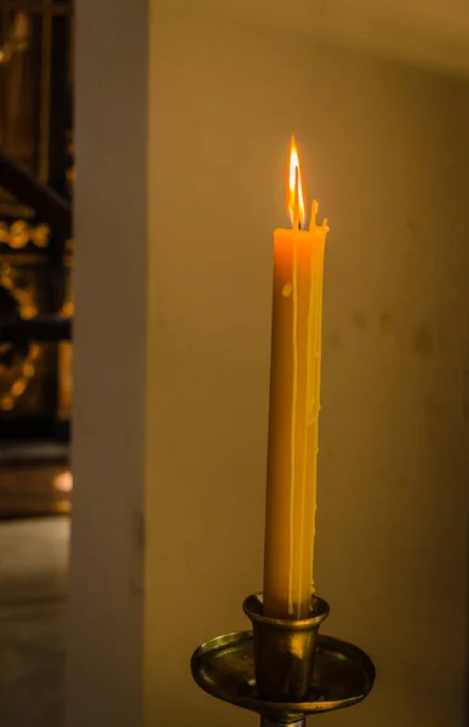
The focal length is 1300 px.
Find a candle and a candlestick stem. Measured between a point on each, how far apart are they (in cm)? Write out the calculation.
Candle: pixel (293, 408), depth ≈ 60.3 cm
Candlestick stem: pixel (282, 723), depth ≈ 60.9 cm
Offset across the image ≈ 14.7 cm
Depth offset = 60.9 - 60.3 = 0.6 cm
Straight-line distance = sqrt(offset across the image^2 + depth offset^2) = sqrt(14.7^2 + 0.6^2) = 14.7 cm
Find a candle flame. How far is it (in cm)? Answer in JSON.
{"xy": [295, 187], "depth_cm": 63.1}
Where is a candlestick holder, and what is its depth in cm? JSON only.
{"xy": [284, 667], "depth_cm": 60.4}
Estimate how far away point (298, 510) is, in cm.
60.5
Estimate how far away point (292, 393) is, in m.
0.602
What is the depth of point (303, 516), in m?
0.607
